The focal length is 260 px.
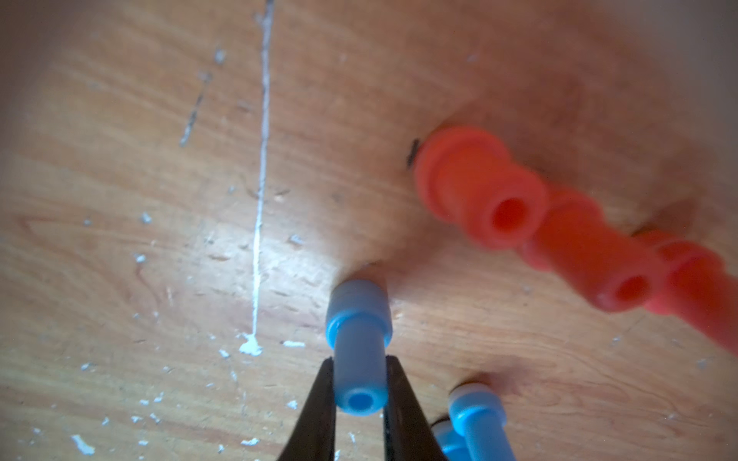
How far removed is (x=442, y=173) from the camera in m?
0.069

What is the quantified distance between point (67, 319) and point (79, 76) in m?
0.101

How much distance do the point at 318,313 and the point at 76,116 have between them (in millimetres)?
103

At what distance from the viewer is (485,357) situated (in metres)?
0.125

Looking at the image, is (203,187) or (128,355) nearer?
(203,187)

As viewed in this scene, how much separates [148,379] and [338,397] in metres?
0.118

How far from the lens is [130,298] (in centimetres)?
11.0

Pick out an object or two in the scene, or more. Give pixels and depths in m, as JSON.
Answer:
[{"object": "blue stamp", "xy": [358, 314], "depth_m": 0.093}]

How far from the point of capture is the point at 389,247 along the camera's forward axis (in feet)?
0.328

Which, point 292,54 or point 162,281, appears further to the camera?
point 162,281

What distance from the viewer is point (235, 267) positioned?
0.341 feet

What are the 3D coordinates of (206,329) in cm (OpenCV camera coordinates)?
(-7.0, 4.4, 11.7)

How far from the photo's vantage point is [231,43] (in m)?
0.073

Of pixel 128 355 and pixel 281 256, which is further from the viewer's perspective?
pixel 128 355

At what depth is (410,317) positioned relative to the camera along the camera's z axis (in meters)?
0.115

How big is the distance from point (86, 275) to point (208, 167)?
73 millimetres

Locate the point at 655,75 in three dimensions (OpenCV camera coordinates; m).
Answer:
(0.087, -0.041, 0.076)

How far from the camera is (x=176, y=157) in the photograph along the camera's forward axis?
86 millimetres
